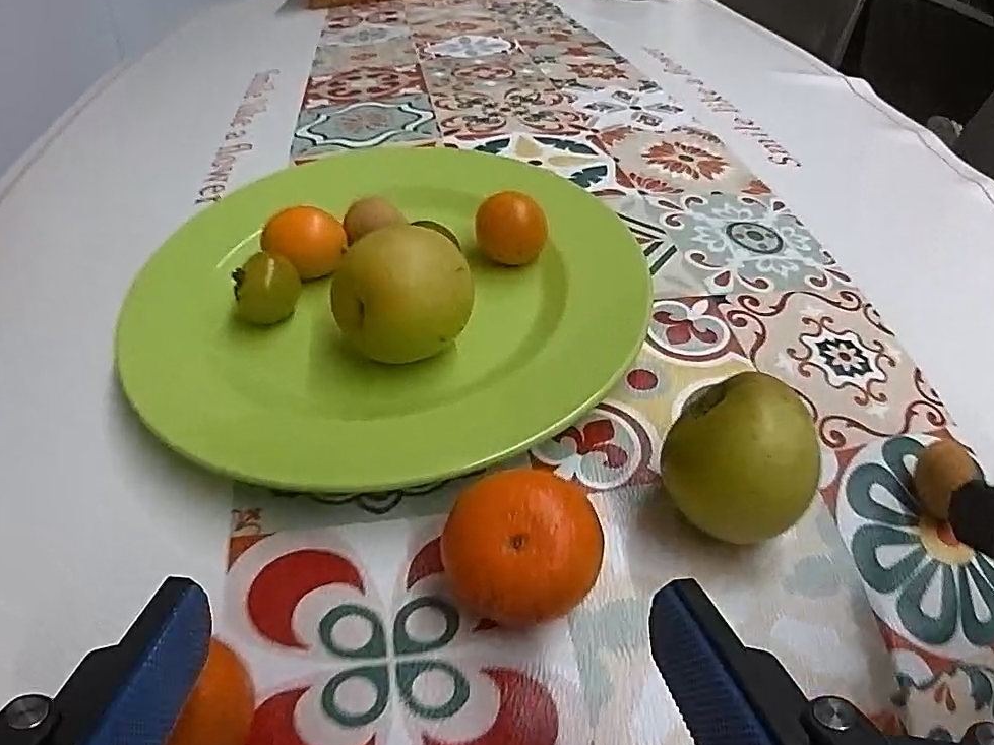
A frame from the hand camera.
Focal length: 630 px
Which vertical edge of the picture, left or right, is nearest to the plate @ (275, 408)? left
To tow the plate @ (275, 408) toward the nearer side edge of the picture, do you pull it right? no
